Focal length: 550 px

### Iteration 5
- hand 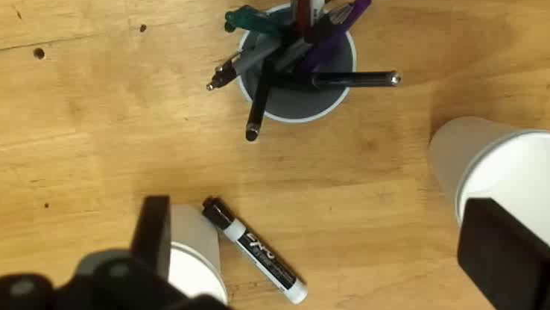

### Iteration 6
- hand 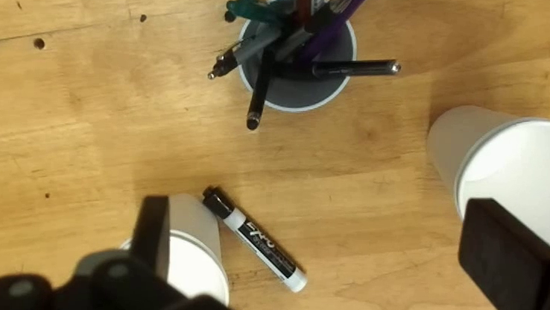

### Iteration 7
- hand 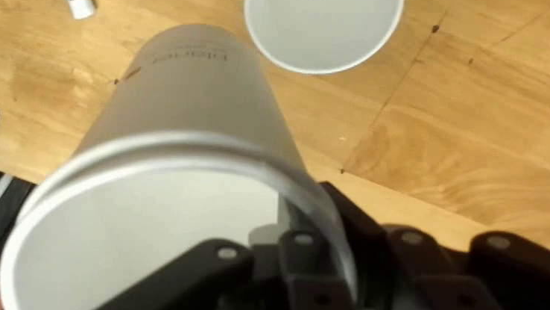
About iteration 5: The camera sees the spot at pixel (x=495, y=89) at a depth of 45.5 cm.
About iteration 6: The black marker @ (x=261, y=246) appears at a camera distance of 47.7 cm.
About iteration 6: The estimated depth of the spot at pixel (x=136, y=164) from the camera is 46.8 cm.
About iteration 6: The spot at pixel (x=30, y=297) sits 9.9 cm from the camera.
